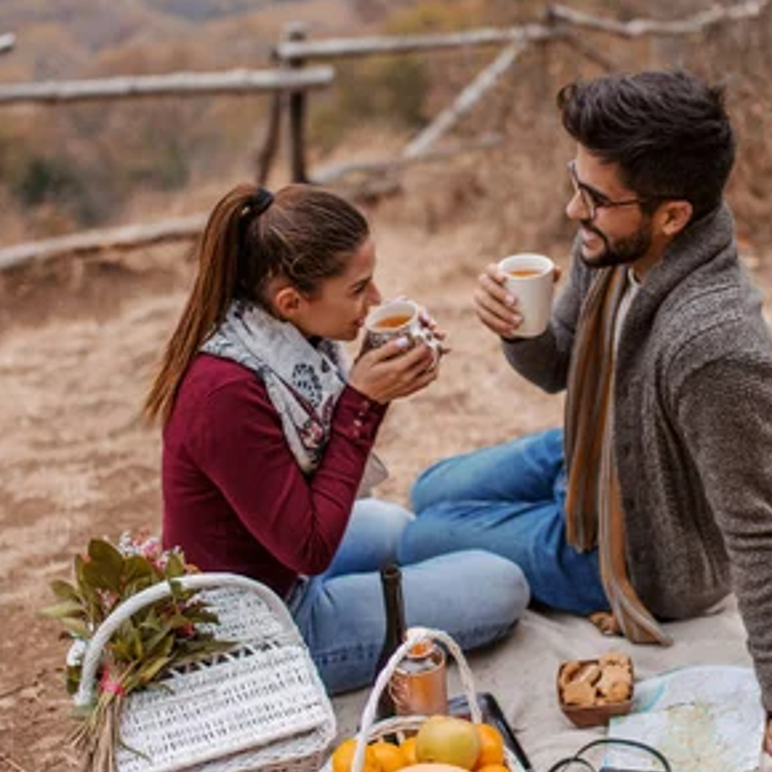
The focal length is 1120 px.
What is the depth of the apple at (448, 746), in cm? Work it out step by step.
Edge pixels: (414, 744), (482, 744)
Physical span ≈ 13.2 cm
Span in pixels = 482 - 414 = 68 px
Distance = focal length · physical span / span in pixels = 1120 · 13.2 / 68 = 217.4 cm
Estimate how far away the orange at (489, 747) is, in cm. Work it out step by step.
Edge pixels: (489, 723), (490, 765)
Physical span ≈ 8.5 cm
Span in pixels = √((490 - 489)² + (765 - 723)²) = 42 px
Distance = focal length · physical span / span in pixels = 1120 · 8.5 / 42 = 226.7 cm
